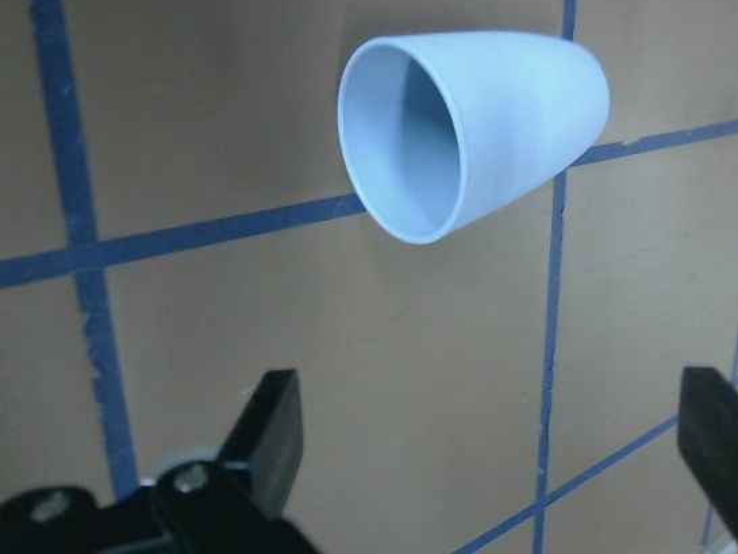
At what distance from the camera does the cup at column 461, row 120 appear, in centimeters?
About 22.4 centimeters.
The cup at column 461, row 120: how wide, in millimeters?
I'd put it at 75 millimeters.
